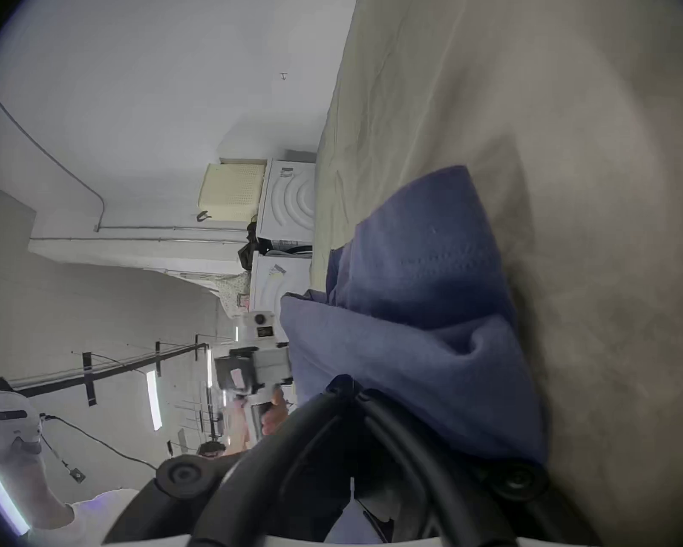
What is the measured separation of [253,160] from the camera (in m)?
1.620

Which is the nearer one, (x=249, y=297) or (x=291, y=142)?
(x=249, y=297)

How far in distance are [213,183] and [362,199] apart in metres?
1.692

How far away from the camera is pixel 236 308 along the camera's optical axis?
1.457 m

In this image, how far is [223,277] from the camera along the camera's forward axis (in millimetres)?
1527

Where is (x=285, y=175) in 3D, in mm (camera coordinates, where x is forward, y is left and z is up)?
(1440, 361, 621)

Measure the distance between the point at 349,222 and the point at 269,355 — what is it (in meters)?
0.175

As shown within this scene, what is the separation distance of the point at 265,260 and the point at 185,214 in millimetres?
1532

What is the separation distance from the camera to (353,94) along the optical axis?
0.887 feet

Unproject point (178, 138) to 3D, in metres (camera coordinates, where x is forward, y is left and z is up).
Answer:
(1.274, 1.149, 0.928)

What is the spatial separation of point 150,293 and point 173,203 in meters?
3.908

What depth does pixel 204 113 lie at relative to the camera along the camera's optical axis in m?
1.101

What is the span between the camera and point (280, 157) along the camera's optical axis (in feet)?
5.250

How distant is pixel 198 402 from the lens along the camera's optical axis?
4.521 m

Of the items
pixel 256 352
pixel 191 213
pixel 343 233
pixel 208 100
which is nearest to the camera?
pixel 256 352

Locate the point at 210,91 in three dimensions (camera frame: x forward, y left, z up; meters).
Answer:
(0.945, 0.727, 0.975)

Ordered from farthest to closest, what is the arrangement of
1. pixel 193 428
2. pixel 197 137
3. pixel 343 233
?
pixel 193 428 → pixel 197 137 → pixel 343 233

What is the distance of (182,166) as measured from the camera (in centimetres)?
161.5

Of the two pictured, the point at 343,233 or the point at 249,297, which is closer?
the point at 343,233

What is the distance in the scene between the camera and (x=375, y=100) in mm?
172

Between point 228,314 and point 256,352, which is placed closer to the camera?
point 256,352

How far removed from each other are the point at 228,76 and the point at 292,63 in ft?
1.116

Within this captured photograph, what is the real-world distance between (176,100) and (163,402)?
5799mm
